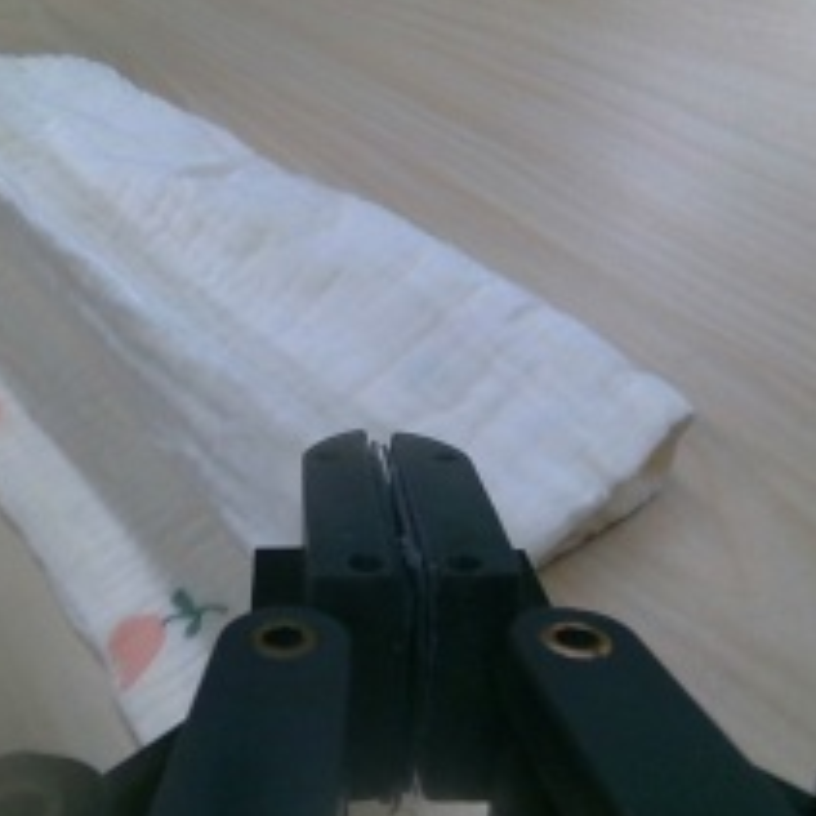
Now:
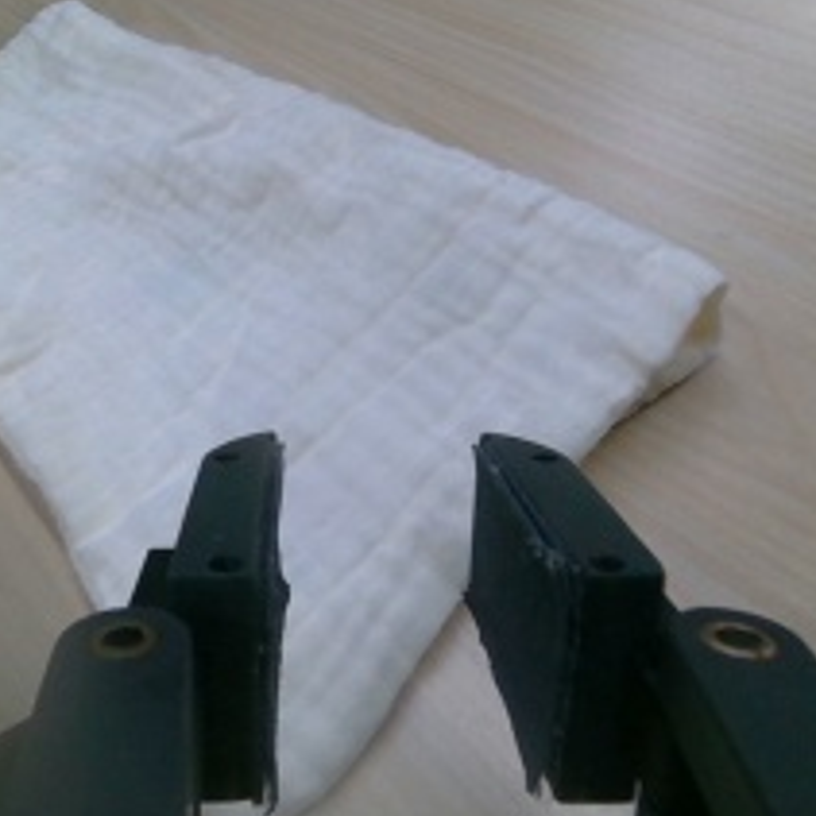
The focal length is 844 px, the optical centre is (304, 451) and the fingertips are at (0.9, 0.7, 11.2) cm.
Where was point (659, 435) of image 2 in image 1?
[605, 569]
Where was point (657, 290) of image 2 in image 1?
[632, 405]
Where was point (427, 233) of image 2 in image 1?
[415, 316]
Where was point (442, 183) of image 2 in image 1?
[434, 271]
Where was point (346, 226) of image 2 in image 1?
[336, 288]
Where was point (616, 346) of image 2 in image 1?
[585, 453]
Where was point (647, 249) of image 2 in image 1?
[622, 366]
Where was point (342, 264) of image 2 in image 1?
[329, 333]
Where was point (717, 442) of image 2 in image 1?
[662, 582]
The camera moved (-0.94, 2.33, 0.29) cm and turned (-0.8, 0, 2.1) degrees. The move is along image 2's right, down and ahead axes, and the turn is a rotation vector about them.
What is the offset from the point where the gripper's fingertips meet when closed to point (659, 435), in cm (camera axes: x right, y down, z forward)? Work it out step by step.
In image 1: (605, 569)
Lens distortion: small
Without the rotation = (605, 569) rotated by (0.8, 0, -2.1) degrees = (608, 546)
Disparity in y = 546 - 435 = 111 px
Pixels from centre = 546 - 451 = 95 px
Depth = (focal length × move down - pixels from centre × move ahead) / disparity = (844 × 2.33 - 95 × 0.29) / 111 = (1966.52 - 27.55) / 111 = 1938.97 / 111 = 17.5 cm
Right of the camera = (x - centre x) × depth / focal length = (659 - 304) × 17.5 / 844 = 7.4 cm
Down from the camera = (y - centre y) × depth / focal length = (435 - 451) × 17.5 / 844 = -0.3 cm
From the fingertips = (right, down, depth) - fingertips = (7.4, -0.3, 17.5) - (0.9, 0.7, 11.2) = (6.5, -1.0, 6.3) cm
If I closed now, would that point be between the fingertips? no
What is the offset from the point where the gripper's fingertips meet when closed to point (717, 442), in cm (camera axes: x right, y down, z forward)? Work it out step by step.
In image 1: (662, 582)
Lens distortion: small
Without the rotation = (662, 582) rotated by (0.8, 0, -2.1) degrees = (666, 557)
Disparity in y = 557 - 442 = 115 px
Pixels from centre = 557 - 451 = 106 px
Depth = (focal length × move down - pixels from centre × move ahead) / disparity = (844 × 2.33 - 106 × 0.29) / 115 = (1966.52 - 30.74) / 115 = 1935.78 / 115 = 16.8 cm
Right of the camera = (x - centre x) × depth / focal length = (717 - 304) × 16.8 / 844 = 8.2 cm
Down from the camera = (y - centre y) × depth / focal length = (442 - 451) × 16.8 / 844 = -0.2 cm
From the fingertips = (right, down, depth) - fingertips = (8.2, -0.2, 16.8) - (0.9, 0.7, 11.2) = (7.3, -0.9, 5.6) cm
If I closed now, would that point be between the fingertips? no
